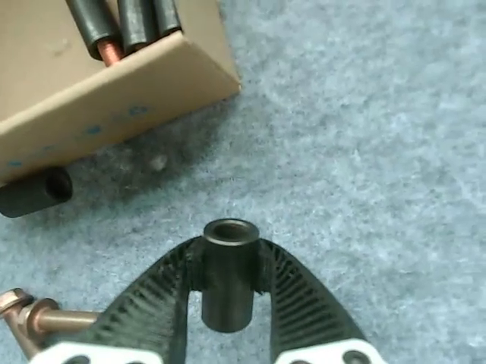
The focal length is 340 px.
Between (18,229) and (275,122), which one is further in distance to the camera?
(18,229)

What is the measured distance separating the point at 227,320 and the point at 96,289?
91 mm

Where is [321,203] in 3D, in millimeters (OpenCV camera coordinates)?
(28, 8, 139)

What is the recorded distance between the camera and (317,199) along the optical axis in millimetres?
140

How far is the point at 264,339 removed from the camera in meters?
0.14

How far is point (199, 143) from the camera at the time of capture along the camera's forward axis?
0.16 m

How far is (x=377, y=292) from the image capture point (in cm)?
13.2

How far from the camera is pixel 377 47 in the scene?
0.14 m

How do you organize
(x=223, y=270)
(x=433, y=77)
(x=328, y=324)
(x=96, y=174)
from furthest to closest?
(x=96, y=174)
(x=433, y=77)
(x=223, y=270)
(x=328, y=324)

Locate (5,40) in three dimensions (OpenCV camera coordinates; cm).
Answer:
(-14.3, -8.2, 19.7)

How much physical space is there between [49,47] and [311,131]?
0.495 feet

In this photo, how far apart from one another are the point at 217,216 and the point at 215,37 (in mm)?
75

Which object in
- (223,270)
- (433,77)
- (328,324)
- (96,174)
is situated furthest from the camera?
(96,174)

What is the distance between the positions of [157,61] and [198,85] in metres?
0.03

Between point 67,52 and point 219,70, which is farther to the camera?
point 67,52

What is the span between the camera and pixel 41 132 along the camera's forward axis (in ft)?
0.44

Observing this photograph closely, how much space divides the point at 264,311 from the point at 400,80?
0.11m

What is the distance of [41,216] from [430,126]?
7.58 inches

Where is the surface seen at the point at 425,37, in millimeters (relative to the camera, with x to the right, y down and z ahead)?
(66, -55, 130)

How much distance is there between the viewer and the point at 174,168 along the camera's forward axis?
161 millimetres

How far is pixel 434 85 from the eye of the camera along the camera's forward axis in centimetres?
12.8

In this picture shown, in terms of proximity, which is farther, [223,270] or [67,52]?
[67,52]

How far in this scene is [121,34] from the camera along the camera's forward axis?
15.8 centimetres
